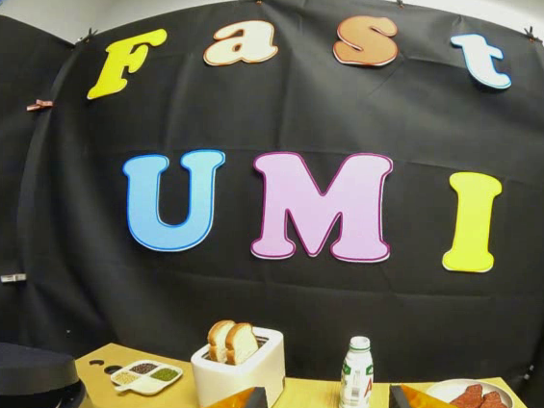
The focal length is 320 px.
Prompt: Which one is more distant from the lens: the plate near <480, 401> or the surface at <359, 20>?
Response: the surface at <359, 20>

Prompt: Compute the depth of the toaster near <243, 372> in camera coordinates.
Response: 45.5 cm

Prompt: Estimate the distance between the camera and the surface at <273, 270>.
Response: 79.9 cm

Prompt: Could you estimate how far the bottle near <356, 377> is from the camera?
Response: 47.8 cm

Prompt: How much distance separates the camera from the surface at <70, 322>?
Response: 81.2 cm

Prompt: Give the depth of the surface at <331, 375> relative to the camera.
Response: 73.4 cm

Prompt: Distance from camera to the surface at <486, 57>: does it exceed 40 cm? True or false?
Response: true

